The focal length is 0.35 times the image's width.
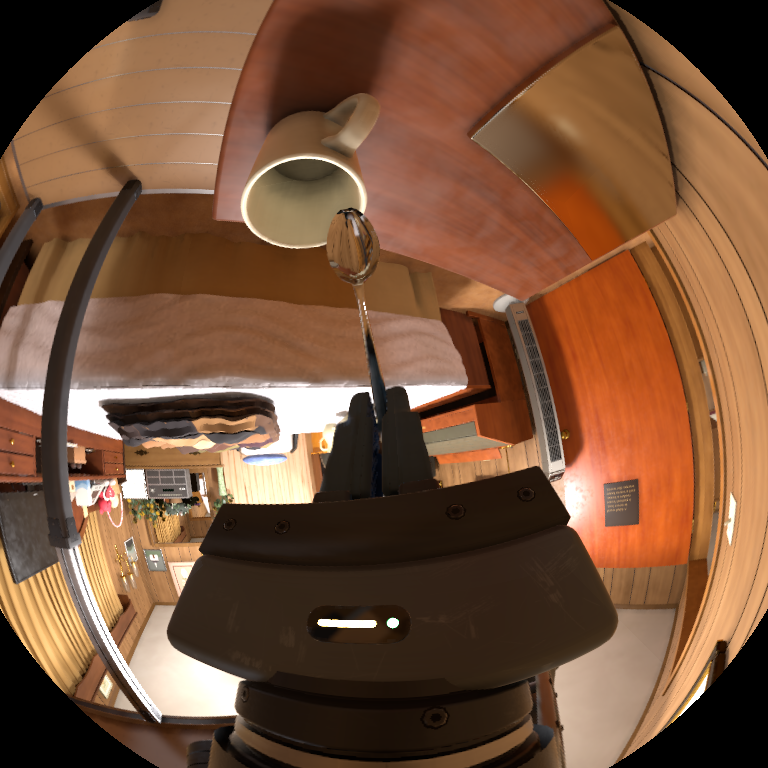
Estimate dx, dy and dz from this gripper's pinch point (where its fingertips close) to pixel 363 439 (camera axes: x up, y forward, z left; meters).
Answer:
(-0.007, -0.046, 0.007)

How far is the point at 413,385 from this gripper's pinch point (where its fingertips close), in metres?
0.83

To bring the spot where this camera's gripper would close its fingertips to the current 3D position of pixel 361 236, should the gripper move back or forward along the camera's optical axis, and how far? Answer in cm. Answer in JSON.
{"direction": "back", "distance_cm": 1.9}

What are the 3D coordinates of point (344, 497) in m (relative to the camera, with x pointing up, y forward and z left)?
(-0.035, 0.077, 0.012)

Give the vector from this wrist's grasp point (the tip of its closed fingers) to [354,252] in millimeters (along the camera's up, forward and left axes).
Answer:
(89, -16, 16)

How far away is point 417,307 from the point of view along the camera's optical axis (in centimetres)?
120.0

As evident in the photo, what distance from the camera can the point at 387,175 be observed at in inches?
8.04

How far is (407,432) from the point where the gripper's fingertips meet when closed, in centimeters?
5.0

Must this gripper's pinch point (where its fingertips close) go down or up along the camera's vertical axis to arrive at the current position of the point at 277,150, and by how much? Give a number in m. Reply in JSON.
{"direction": "up", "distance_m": 0.147}

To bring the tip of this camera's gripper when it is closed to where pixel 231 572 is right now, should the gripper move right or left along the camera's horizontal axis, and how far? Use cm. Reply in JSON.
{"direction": "left", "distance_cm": 3.5}

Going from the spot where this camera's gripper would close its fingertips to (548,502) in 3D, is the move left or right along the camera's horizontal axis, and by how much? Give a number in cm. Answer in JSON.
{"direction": "right", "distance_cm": 3.9}

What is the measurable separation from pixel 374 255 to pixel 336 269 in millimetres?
22

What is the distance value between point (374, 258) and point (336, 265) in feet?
0.07

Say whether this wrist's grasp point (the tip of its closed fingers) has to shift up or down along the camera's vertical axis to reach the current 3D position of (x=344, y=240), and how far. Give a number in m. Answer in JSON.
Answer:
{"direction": "up", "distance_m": 0.096}

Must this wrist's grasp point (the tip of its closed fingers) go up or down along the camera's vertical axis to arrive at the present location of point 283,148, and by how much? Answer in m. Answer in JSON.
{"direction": "up", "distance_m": 0.147}

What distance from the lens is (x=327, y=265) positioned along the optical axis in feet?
3.28

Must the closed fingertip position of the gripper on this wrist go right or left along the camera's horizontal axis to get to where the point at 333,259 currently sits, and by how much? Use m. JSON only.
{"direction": "left", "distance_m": 0.027}

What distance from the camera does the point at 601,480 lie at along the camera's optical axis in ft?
4.11

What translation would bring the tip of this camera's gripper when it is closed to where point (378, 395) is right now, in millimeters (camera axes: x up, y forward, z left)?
(9, -3, 2)

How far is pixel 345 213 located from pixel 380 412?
0.379 feet
